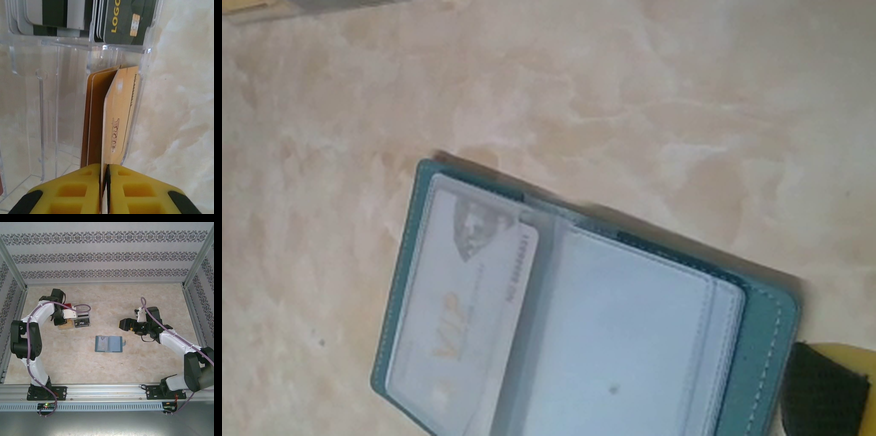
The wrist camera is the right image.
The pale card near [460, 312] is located 0.165 m from the end effector's fingertips.
